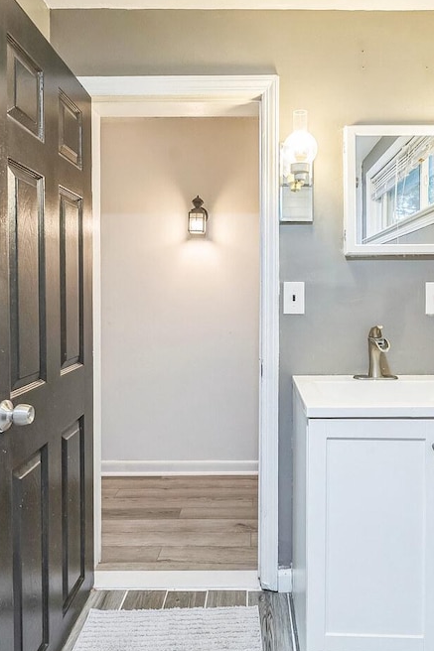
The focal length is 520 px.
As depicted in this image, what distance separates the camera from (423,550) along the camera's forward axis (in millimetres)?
1501

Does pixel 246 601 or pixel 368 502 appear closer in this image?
pixel 368 502

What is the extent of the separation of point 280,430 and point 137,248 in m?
1.86

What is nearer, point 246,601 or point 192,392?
point 246,601

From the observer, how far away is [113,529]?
9.15 ft

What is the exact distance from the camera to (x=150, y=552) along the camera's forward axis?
2523mm

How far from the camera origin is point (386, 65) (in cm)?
210

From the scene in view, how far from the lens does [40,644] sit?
1617 millimetres

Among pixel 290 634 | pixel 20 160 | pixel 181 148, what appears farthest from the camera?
pixel 181 148

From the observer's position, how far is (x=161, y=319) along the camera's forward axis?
3.56 meters

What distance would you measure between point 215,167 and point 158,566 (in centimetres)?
243

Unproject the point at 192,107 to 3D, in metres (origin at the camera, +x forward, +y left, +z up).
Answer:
(2.24, 0.10, 0.92)

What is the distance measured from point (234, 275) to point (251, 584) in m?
1.93

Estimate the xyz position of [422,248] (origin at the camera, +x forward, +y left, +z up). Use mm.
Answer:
(2059, -827, 309)

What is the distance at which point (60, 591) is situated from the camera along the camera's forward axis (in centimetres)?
179

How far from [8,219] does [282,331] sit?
3.78ft

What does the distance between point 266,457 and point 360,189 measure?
1158mm

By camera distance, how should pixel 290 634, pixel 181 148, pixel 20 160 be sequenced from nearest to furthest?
pixel 20 160
pixel 290 634
pixel 181 148

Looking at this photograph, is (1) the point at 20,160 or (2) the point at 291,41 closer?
(1) the point at 20,160

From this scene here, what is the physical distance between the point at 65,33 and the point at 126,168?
1.35 metres

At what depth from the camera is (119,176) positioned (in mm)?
3550

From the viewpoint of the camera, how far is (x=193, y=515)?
9.68 feet

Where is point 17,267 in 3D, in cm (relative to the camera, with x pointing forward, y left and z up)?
(144, 53, 15)
